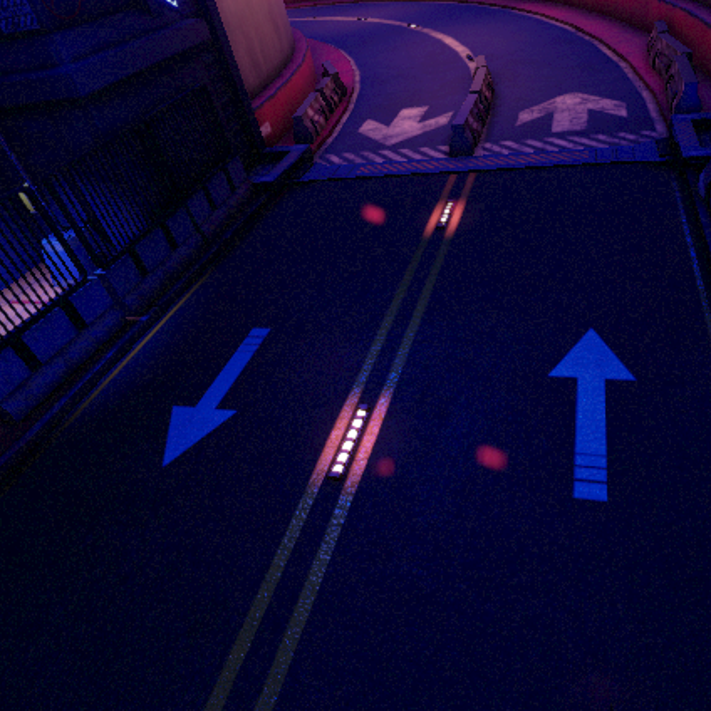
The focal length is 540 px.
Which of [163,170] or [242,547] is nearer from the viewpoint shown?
[242,547]

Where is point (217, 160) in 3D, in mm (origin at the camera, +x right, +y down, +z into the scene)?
(-3235, -4710, 13077)

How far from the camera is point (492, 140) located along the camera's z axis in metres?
14.0

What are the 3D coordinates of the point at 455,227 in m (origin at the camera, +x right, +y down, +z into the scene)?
(2.12, -2.70, 10.91)

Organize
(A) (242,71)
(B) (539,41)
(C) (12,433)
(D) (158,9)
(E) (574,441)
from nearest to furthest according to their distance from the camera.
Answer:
(E) (574,441) → (C) (12,433) → (D) (158,9) → (A) (242,71) → (B) (539,41)

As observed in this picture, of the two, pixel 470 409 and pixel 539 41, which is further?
pixel 539 41

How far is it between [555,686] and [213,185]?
38.5 feet

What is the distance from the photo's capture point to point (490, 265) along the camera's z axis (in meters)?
9.56

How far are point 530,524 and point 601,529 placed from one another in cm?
73

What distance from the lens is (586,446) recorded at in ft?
20.5

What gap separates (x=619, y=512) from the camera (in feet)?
18.3

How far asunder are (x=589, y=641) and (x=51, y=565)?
6.15 metres

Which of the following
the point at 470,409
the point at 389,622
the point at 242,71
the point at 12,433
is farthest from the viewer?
the point at 242,71

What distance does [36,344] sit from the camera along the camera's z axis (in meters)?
9.31

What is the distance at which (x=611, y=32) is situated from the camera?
19249 mm

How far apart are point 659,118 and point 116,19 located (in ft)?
42.4

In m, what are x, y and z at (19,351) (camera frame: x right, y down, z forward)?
(-5.16, -0.11, 9.16)

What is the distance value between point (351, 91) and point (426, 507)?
18496mm

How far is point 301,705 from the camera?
16.9ft

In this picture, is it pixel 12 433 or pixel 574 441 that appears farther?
pixel 12 433

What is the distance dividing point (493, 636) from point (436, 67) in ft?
70.7

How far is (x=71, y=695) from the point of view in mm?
5876

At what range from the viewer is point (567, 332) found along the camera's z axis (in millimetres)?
7755
